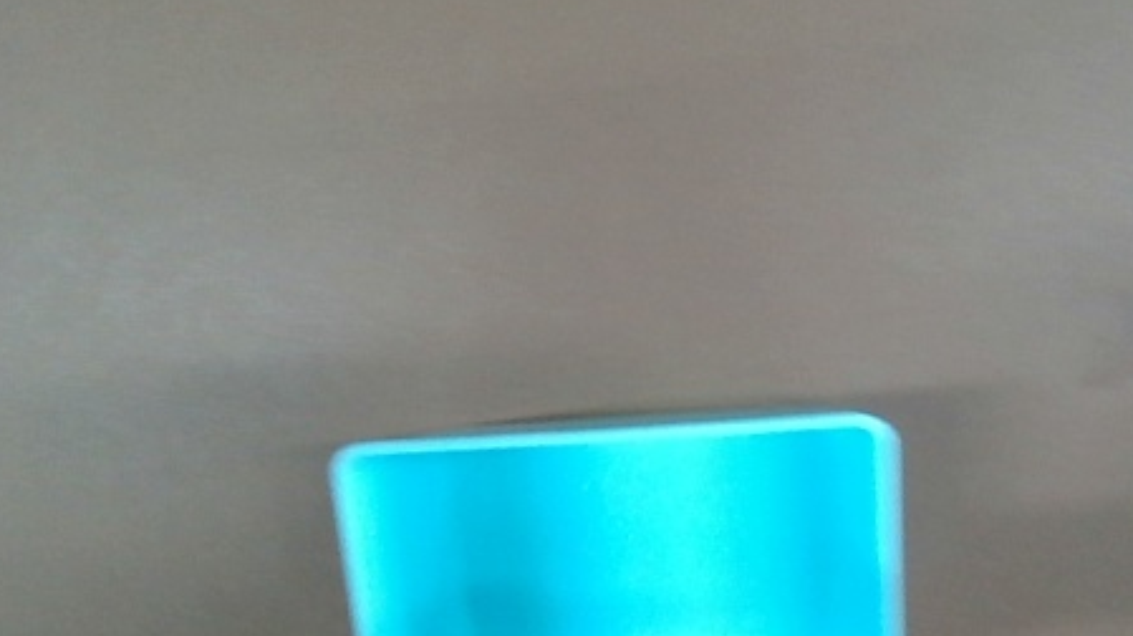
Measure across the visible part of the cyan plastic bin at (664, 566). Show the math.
Actual span ≈ 14.3 cm
Edges: (354, 627), (901, 610)
Apparent span = √((901 - 354)² + (627 - 610)²) = 547 px
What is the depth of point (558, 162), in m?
0.301
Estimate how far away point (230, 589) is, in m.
0.332
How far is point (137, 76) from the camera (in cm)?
30.2
